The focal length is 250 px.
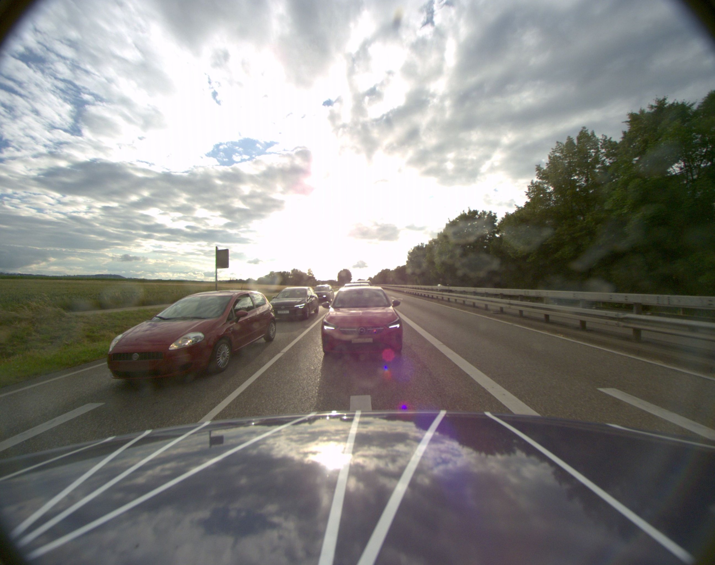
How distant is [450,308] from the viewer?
14.9 meters

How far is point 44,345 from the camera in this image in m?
7.60

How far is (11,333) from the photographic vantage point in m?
7.50

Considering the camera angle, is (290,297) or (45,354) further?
(290,297)

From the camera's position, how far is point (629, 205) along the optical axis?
13.6 metres

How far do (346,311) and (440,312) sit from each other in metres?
7.85

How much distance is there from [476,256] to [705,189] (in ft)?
83.5

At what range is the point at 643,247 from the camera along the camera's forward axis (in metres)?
15.8

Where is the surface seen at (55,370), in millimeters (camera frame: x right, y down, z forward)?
(-6482, 1823, 5361)

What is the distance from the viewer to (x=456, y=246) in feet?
133

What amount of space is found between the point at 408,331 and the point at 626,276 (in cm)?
1786

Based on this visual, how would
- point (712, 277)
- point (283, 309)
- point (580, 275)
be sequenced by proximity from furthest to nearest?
point (580, 275) > point (712, 277) > point (283, 309)

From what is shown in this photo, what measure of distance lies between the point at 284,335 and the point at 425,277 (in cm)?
6310

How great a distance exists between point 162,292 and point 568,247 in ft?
107

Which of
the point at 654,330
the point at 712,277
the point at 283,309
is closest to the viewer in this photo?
the point at 654,330

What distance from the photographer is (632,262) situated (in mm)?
16319

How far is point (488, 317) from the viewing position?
34.4ft

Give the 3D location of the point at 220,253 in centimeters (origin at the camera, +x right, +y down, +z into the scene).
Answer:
(-735, -169, 1334)

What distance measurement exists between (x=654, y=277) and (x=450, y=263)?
28755 millimetres

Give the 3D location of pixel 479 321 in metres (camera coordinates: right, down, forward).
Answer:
(4.86, 1.45, 10.08)

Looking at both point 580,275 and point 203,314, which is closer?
point 203,314

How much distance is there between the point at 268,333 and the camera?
6801mm

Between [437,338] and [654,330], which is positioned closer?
[654,330]
